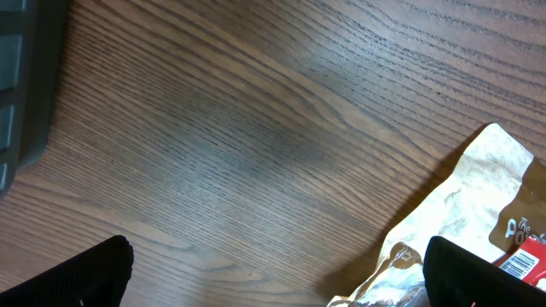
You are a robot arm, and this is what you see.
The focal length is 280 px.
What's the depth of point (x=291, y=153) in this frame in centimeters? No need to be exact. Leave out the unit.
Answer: 19
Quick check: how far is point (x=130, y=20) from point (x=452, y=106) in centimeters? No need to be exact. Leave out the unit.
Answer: 21
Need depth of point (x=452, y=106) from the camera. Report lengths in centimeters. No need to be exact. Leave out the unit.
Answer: 18
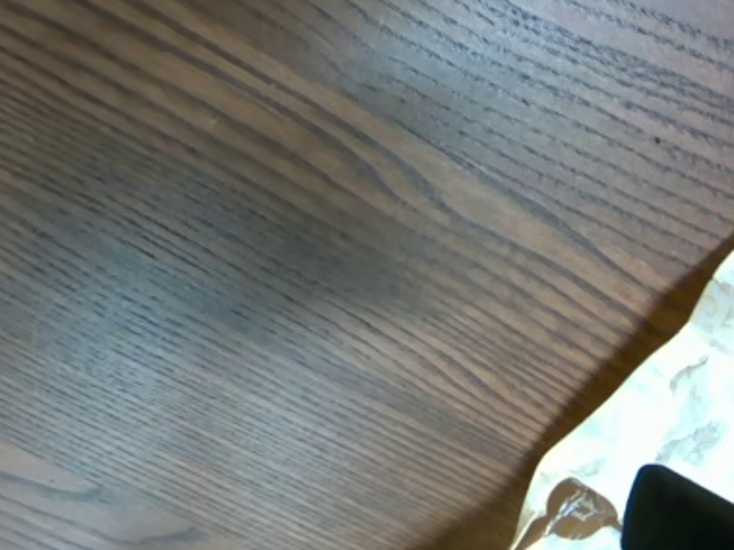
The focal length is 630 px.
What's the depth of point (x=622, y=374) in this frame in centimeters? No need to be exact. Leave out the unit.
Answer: 22
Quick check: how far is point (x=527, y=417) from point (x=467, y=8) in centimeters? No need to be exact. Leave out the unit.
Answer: 13
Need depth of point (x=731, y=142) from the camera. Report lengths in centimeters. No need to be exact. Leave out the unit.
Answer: 19
